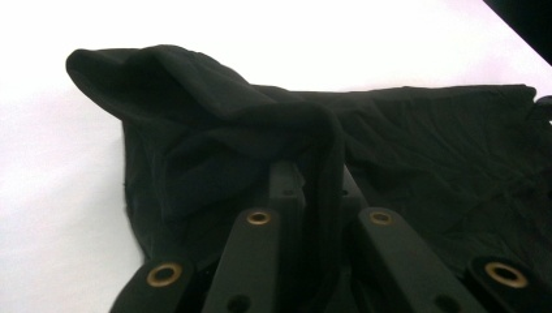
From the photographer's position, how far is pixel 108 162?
6.06 inches

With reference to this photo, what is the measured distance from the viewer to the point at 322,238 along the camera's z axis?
8.0cm

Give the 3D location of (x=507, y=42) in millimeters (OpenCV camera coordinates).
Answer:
(302, -149, 367)

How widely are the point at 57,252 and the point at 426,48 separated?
1.147 ft

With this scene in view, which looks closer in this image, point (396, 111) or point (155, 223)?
point (155, 223)

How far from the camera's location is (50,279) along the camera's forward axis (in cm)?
12.7

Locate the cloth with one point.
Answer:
(215, 111)

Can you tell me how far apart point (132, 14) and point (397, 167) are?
221 millimetres

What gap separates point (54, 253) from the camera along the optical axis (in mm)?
131

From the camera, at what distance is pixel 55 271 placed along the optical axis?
0.422ft

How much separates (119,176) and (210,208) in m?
0.053

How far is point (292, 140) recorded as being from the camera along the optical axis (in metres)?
0.120

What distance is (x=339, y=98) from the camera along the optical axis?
0.733 ft

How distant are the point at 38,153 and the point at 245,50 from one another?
14.6cm

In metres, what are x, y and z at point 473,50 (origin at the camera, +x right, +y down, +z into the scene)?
(0.232, -0.125, 0.330)

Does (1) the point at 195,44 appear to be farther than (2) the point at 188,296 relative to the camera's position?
Yes

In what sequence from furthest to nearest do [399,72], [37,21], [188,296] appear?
1. [399,72]
2. [37,21]
3. [188,296]

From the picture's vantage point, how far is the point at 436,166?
0.235 metres
